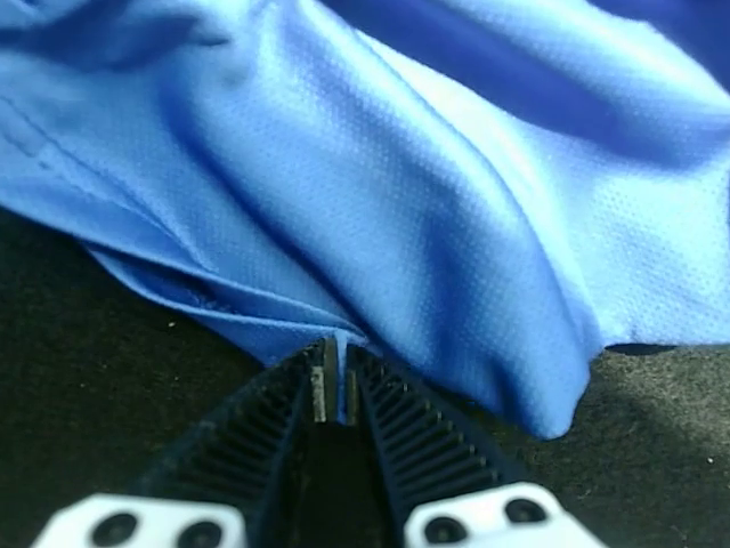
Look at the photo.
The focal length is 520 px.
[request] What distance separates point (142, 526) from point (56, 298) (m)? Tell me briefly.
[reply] Approximately 0.088 m.
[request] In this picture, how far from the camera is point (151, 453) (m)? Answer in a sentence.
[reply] I'd estimate 0.149 m.
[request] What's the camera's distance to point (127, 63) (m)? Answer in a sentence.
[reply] Its depth is about 0.126 m.
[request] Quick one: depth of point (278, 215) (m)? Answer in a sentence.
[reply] The camera is 0.130 m from point (278, 215).
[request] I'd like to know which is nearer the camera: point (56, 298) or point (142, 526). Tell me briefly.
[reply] Point (142, 526).
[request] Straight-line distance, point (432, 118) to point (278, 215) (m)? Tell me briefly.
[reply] Close to 0.044 m.
